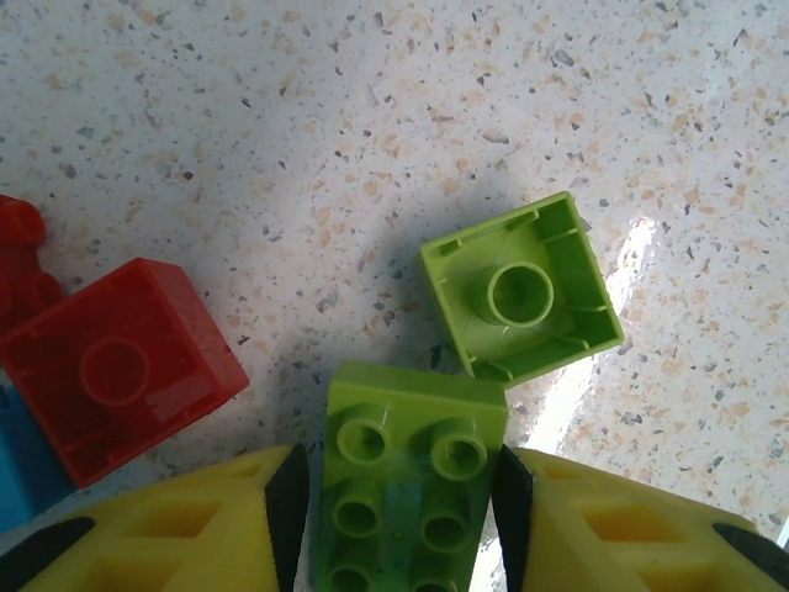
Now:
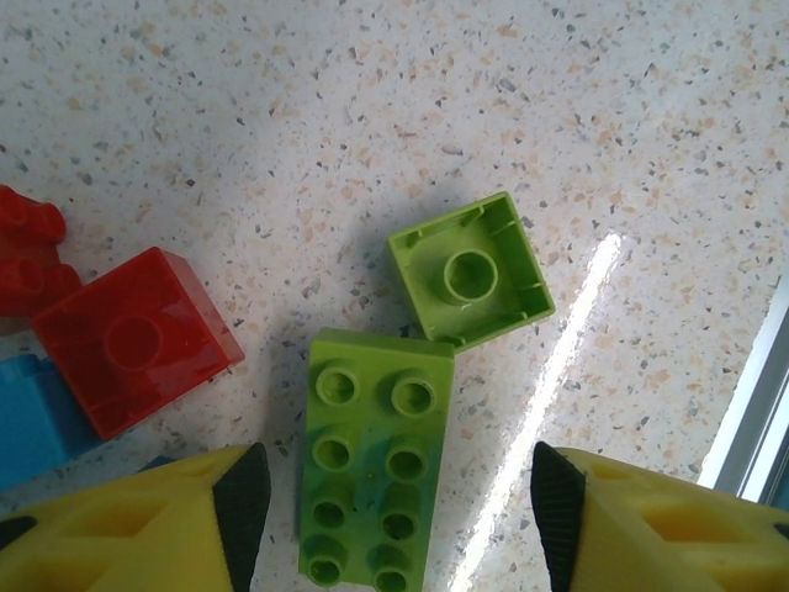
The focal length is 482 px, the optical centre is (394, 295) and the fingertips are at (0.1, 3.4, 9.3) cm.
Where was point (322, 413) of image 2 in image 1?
[344, 468]
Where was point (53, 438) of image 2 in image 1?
[15, 490]
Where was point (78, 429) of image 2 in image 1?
[48, 476]
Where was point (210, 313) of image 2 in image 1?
[209, 330]
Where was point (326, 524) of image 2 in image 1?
[346, 588]
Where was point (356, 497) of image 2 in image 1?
[381, 557]
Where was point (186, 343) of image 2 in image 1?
[176, 373]
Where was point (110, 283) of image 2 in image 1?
[86, 301]
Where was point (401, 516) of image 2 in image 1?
[434, 585]
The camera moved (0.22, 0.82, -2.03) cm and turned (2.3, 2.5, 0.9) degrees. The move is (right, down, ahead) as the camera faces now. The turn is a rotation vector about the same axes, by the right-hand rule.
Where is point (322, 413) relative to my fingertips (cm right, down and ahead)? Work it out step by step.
Same point in image 1: (344, 468)
Lens distortion: small
With the camera's turn undone = (344, 468) rotated by (-2.3, -2.5, -0.9) degrees = (325, 492)
Parallax in y = 492 - 413 = 79 px
Pixels from centre = 492 - 295 = 197 px
Depth = (focal length · move down - pixels from centre · move ahead) / parallax = (482 · 0.82 - 197 · (-2.03)) / 79 = (395.24 - (-399.91)) / 79 = 795.15 / 79 = 10.1 cm
Right of the camera = (x - centre x) · depth / focal length = (322 - 394) · 10.1 / 482 = -1.5 cm
Down from the camera = (y - centre y) · depth / focal length = (413 - 295) · 10.1 / 482 = 2.5 cm
From the fingertips = (right, down, depth) - fingertips = (-1.5, 2.5, 10.1) - (0.1, 3.4, 9.3) = (-1.6, -0.9, 0.8) cm
Between the fingers? maybe
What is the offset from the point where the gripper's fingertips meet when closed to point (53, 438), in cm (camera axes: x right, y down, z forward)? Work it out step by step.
Same point in image 1: (15, 490)
Lens distortion: small
With the camera's turn undone = (15, 490) rotated by (-2.3, -2.5, -0.9) degrees = (-24, 527)
Parallax in y = 527 - 438 = 89 px
Pixels from centre = 527 - 295 = 232 px
Depth = (focal length · move down - pixels from centre · move ahead) / parallax = (482 · 0.82 - 232 · (-2.03)) / 89 = (395.24 - (-470.96)) / 89 = 866.2 / 89 = 9.7 cm
Right of the camera = (x - centre x) · depth / focal length = (53 - 394) · 9.7 / 482 = -6.9 cm
Down from the camera = (y - centre y) · depth / focal length = (438 - 295) · 9.7 / 482 = 2.9 cm
From the fingertips = (right, down, depth) - fingertips = (-6.9, 2.9, 9.7) - (0.1, 3.4, 9.3) = (-7.0, -0.5, 0.4) cm
Between the fingers? no
